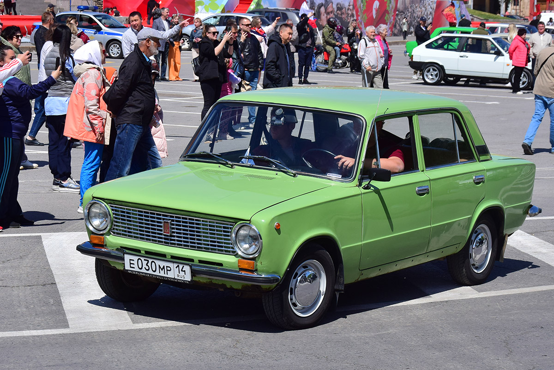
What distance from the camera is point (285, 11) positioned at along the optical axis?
1373 inches

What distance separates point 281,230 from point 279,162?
1.02m

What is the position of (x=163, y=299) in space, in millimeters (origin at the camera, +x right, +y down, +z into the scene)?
(-924, 931, 6215)

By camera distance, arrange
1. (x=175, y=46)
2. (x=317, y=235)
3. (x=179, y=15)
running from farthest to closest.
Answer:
(x=179, y=15)
(x=175, y=46)
(x=317, y=235)

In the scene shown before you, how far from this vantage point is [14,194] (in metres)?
8.41

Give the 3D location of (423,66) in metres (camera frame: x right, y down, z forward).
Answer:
(5.26, -4.25, 27.38)

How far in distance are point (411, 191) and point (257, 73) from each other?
33.9ft

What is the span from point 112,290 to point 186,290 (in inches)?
29.8

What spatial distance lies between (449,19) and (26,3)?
85.5 feet

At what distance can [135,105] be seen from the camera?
8070mm

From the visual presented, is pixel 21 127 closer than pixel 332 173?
No

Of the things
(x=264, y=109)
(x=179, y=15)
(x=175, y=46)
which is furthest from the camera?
(x=179, y=15)

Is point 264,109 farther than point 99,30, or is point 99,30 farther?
point 99,30

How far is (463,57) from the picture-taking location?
26641mm

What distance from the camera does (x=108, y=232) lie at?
5566 millimetres

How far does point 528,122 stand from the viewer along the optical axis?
62.5 feet

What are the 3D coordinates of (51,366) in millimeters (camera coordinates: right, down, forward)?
(-1379, 1113, 4672)

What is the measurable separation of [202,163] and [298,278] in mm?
1424

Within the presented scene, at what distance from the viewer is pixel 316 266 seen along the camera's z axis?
539 centimetres

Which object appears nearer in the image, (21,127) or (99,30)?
(21,127)

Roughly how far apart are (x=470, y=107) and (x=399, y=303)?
16.3 metres

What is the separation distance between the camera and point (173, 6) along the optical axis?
44719 mm

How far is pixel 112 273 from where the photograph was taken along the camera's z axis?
19.3 feet
